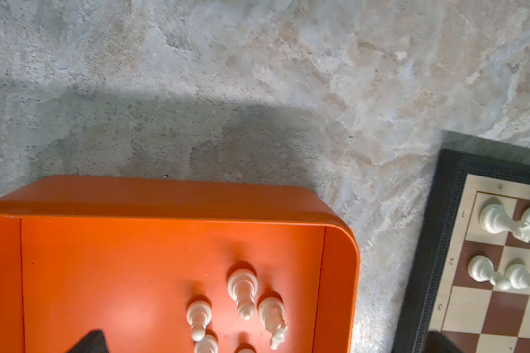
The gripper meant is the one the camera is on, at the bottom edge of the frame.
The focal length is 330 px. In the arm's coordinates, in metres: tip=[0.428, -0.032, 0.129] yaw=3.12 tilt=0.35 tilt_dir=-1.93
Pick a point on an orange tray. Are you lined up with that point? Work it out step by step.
Orange tray: at (82, 254)
Spot straight below the gripper: (238, 216)
Gap right in the picture ≈ -0.094 m
Gap up in the picture ≈ -0.017 m
Picture right, in the arm's axes = (cos(yaw), sin(yaw)) = (cos(3.12), sin(3.12)) = (-1.000, 0.022)
Picture up, in the arm's axes = (-sin(yaw), cos(yaw)) = (-0.022, -1.000)
Move = gap right × picture right + gap up × picture up = -0.094 × (-1.000, 0.022) + (-0.017) × (-0.022, -1.000) = (0.094, 0.015) m
Goal = tip + move = (0.428, -0.032) + (0.094, 0.015) = (0.522, -0.017) m
Length of the move = √(0.094² + 0.015²) = 0.095 m
Lined up (within 0.02 m)? 0.095 ≥ 0.02, so no
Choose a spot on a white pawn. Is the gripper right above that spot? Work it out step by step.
White pawn: at (206, 348)
Spot straight below the gripper: (238, 216)
Gap right in the picture ≈ -0.021 m
Gap up in the picture ≈ -0.076 m
Picture right, in the arm's axes = (cos(yaw), sin(yaw)) = (cos(3.12), sin(3.12)) = (-1.000, 0.022)
Picture up, in the arm's axes = (-sin(yaw), cos(yaw)) = (-0.022, -1.000)
Move = gap right × picture right + gap up × picture up = -0.021 × (-1.000, 0.022) + (-0.076) × (-0.022, -1.000) = (0.023, 0.076) m
Goal = tip + move = (0.428, -0.032) + (0.023, 0.076) = (0.451, 0.044) m
Length of the move = √(0.023² + 0.076²) = 0.079 m
Lined up (within 0.02 m)? 0.079 ≥ 0.02, so no
